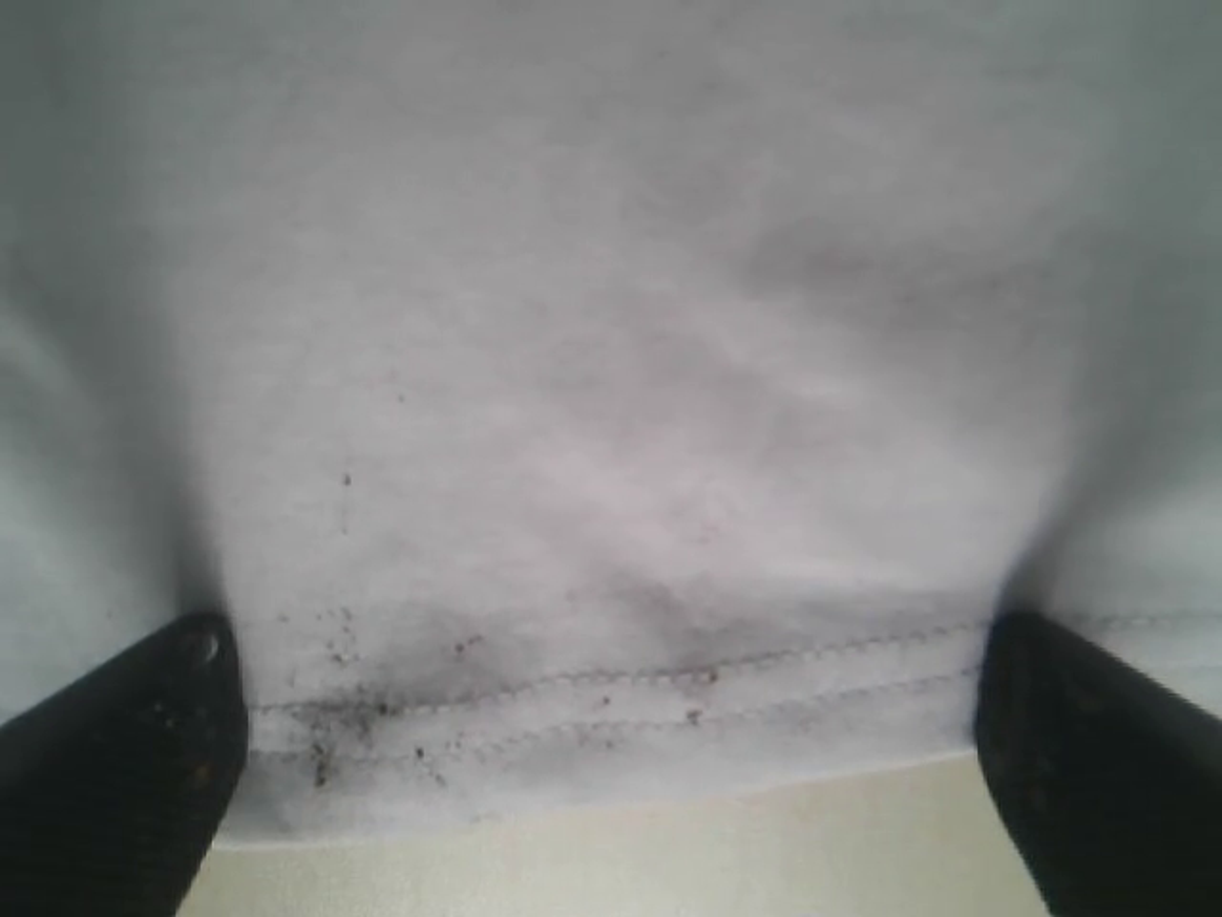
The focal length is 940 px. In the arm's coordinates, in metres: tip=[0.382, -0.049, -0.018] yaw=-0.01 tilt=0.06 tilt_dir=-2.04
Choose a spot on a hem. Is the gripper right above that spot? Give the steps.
Hem: pixel (655, 713)
Where the gripper would land: (620, 671)
Error right in the image: about 0.005 m
Error up in the image: about -0.006 m
Image right, in the arm's axes = (cos(yaw), sin(yaw)) = (cos(-0.01), sin(-0.01)) = (1.000, -0.010)
Image up, in the arm's axes = (-sin(yaw), cos(yaw)) = (0.010, 1.000)
Move = error right * image right + error up * image up = 0.005 * (1.000, -0.010) + (-0.006) * (0.010, 1.000) = (0.005, -0.006) m
Target = tip + move = (0.382, -0.049) + (0.005, -0.006) = (0.387, -0.055) m
Length of the move = sqrt(0.005^2 + (-0.006)^2) = 0.008 m
Lined up (within 0.02 m)? 0.008 < 0.02, so yes
